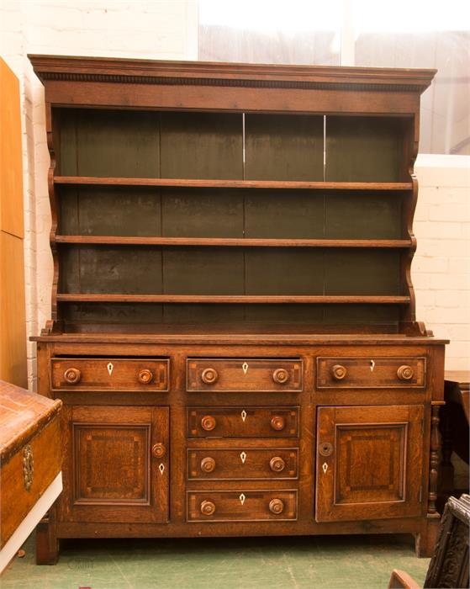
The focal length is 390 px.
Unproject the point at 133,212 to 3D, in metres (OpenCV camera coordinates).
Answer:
(-0.55, -0.44, 2.10)

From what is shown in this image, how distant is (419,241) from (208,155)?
4.46 ft

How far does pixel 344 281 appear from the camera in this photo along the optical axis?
217 cm

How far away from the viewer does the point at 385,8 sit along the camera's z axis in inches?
94.5

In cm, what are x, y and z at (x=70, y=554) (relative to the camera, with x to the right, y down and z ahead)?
(-76, 119, 179)

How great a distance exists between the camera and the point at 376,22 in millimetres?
2391

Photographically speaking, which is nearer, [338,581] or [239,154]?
[338,581]

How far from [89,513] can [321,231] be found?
178 centimetres

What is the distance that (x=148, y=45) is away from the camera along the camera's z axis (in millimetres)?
2180

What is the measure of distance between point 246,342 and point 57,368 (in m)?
0.83

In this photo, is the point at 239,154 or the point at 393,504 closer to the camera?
the point at 393,504

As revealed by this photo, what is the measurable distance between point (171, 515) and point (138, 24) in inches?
99.7

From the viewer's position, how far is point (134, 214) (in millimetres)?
2098

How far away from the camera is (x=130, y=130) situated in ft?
6.86

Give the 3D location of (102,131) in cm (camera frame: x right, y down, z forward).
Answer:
(-71, -87, 208)

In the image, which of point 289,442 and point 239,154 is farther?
point 239,154

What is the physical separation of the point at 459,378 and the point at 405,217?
879 mm

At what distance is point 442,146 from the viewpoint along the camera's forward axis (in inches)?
96.1

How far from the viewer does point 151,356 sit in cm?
171

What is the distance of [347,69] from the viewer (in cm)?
186

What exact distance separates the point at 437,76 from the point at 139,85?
6.15 ft
